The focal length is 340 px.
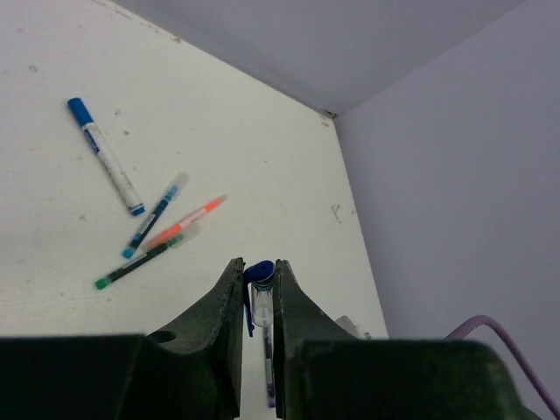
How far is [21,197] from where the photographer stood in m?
0.311

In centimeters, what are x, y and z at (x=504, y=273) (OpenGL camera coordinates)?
(41.0, -11.4, -63.2)

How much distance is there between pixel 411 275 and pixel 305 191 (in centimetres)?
30.7

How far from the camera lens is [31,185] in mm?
321

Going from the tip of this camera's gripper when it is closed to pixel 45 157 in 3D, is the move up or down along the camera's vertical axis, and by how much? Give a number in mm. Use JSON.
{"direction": "up", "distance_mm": 79}

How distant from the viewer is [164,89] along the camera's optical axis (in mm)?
486

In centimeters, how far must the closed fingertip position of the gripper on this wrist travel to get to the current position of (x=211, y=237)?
32.3

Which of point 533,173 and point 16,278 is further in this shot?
point 533,173

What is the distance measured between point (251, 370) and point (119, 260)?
0.214 meters

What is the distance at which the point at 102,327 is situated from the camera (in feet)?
1.066

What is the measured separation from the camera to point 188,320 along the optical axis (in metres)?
0.084

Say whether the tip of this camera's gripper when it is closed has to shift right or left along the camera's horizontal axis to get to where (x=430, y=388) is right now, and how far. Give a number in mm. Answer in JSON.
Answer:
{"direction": "right", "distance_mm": 21}

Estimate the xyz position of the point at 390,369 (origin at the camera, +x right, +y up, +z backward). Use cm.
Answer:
(1.0, -1.5, -3.2)

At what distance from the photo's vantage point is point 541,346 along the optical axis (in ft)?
1.918

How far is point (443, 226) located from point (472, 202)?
0.240ft

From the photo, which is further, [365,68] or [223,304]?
[365,68]

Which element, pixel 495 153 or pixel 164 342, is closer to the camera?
pixel 164 342

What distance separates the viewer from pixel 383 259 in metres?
0.790

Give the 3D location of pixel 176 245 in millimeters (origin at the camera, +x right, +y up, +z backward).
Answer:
(-133, -40, -415)

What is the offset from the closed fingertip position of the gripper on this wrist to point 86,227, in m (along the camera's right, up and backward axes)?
(-0.195, 0.009, -0.196)

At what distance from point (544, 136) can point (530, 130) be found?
0.025m

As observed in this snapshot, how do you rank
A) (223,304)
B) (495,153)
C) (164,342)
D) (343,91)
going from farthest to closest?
(343,91) → (495,153) → (223,304) → (164,342)

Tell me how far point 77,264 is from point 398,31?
0.677 metres

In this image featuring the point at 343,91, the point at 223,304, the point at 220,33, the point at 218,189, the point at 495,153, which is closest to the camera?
the point at 223,304

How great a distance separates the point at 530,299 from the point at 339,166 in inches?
18.01

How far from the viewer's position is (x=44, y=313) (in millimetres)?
295

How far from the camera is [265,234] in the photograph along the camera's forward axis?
540 mm
